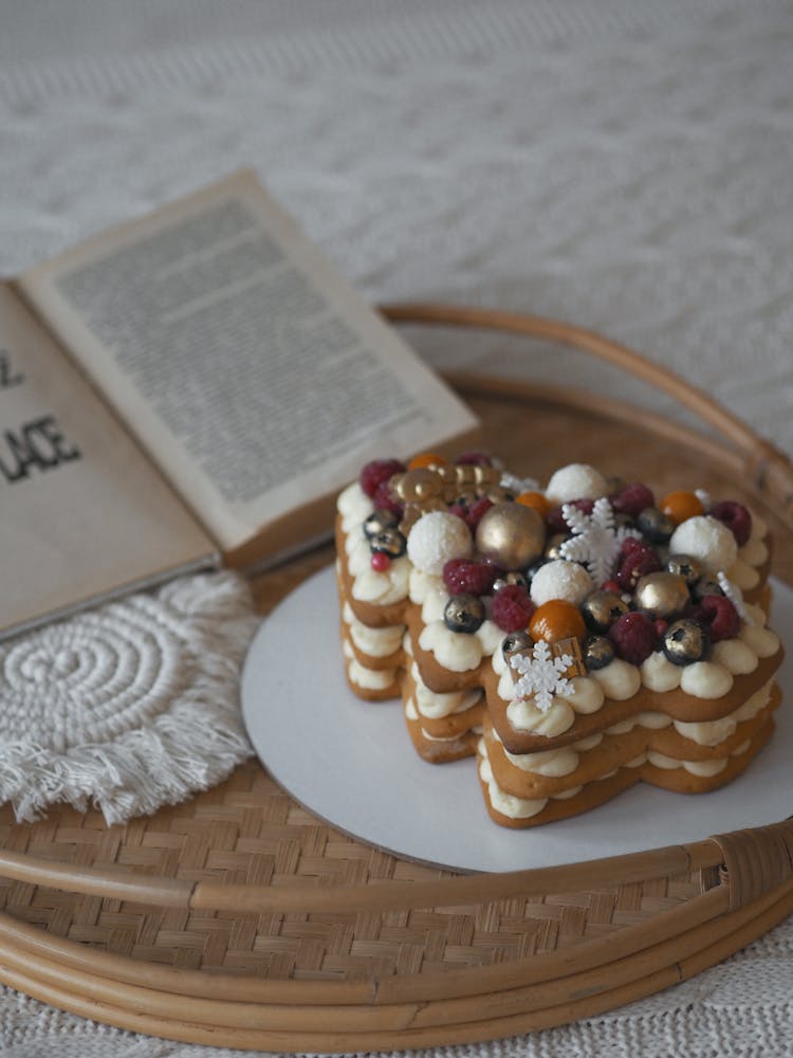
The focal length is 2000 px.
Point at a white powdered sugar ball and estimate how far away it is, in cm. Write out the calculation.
Pixel: (705, 543)
Edges: (676, 529), (737, 557)
Size in the image = sqrt((737 - 676)**2 + (557 - 529)**2) = 67 px
Physical size ~ 2.6 cm
Distance = focal length * physical size / size in the image = 2000 * 2.6 / 67 = 77.6 cm
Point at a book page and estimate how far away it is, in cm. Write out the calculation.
Pixel: (240, 357)
Edges: (72, 252), (402, 455)
Size in the image = sqrt((402 - 72)**2 + (455 - 252)**2) = 387 px
Physical size ~ 19.1 cm
Distance = focal length * physical size / size in the image = 2000 * 19.1 / 387 = 98.7 cm
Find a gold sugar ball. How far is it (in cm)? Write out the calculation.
Pixel: (511, 535)
Edges: (476, 532), (545, 539)
Size in the image = sqrt((545 - 476)**2 + (539 - 532)**2) = 69 px
Physical size ~ 2.7 cm
Distance = focal length * physical size / size in the image = 2000 * 2.7 / 69 = 78.3 cm
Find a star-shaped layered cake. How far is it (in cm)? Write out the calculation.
Pixel: (558, 627)
Edges: (339, 558), (777, 697)
Size in the image = sqrt((777 - 339)**2 + (697 - 558)**2) = 460 px
Physical size ~ 17.8 cm
Distance = focal length * physical size / size in the image = 2000 * 17.8 / 460 = 77.4 cm
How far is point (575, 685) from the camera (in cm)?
73.6
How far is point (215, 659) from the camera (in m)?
0.867
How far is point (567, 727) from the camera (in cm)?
73.3
